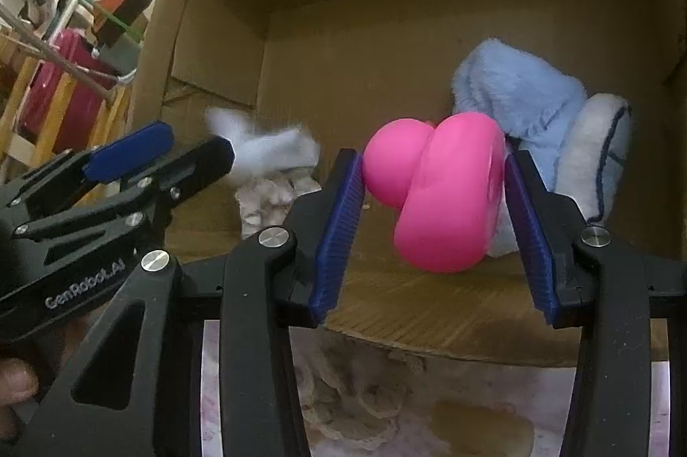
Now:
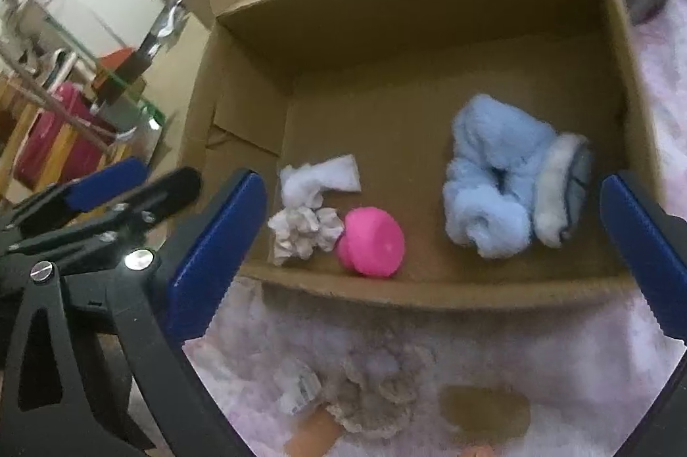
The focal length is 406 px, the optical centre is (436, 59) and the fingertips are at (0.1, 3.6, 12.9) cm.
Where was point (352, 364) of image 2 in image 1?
[328, 365]
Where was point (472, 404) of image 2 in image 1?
[466, 424]
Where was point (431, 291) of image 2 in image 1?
[420, 296]
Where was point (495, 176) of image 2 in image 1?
[507, 146]
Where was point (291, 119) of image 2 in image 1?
[268, 65]
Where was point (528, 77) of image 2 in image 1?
[552, 17]
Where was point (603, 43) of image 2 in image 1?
out of view
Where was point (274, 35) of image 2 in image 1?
out of view
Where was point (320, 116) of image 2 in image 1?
[299, 63]
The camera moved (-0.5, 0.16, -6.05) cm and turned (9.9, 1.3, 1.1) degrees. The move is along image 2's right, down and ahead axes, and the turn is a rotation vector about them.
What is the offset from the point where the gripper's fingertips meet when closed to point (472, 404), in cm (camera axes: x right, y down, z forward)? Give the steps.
Match in image 1: (466, 424)
Lens distortion: too large to triangulate
Depth ≈ 16.0 cm
Right of the camera ≈ 1.9 cm
Down from the camera ≈ 18.8 cm
From the fingertips = (right, down, depth) - fingertips = (1.9, 18.8, 16.0) - (0.1, 3.6, 12.9) = (1.8, 15.2, 3.1) cm
Would the fingertips close on that exact spot? no
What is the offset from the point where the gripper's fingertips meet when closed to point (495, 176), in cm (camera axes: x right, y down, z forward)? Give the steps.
Match in image 1: (507, 146)
Lens distortion: small
Without the rotation = (507, 146) rotated by (-9.9, -1.3, -1.1) degrees = (504, 221)
Parallax in y = 221 - 176 = 45 px
Pixels from centre = 221 - 59 = 162 px
Depth = (focal length · move down - pixels from centre · move ahead) / parallax = (406 · 0.16 - 162 · (-6.05)) / 45 = (64.96 - (-980.1)) / 45 = 1045.06 / 45 = 23.2 cm
Right of the camera ≈ 3.5 cm
Down from the camera ≈ 7.0 cm
From the fingertips = (right, down, depth) - fingertips = (3.5, 7.0, 23.2) - (0.1, 3.6, 12.9) = (3.4, 3.4, 10.3) cm
Would the fingertips close on that exact spot? no
